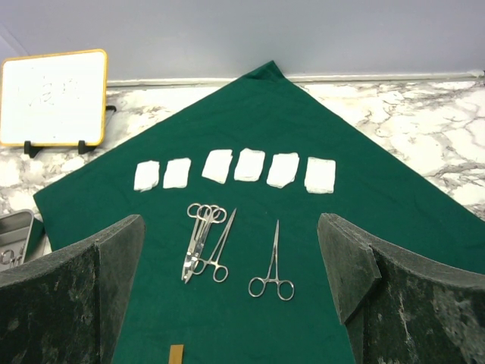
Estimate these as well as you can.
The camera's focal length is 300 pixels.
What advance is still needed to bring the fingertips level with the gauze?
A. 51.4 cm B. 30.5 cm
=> B.
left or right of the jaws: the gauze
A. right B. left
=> A.
